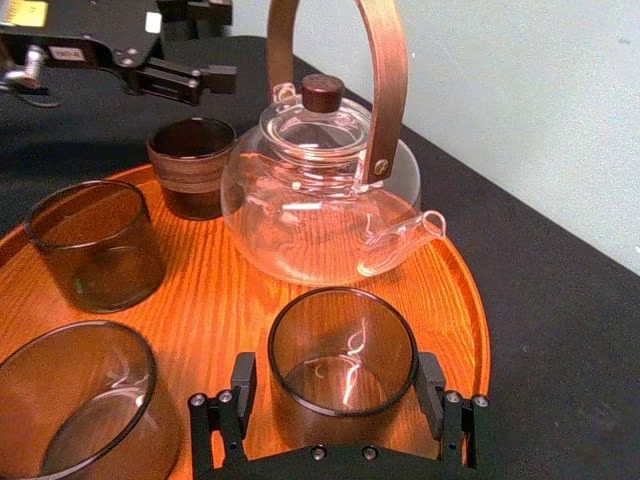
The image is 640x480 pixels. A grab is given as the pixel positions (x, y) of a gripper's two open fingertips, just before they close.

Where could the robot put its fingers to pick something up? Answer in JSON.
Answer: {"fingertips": [[24, 273], [170, 224]]}

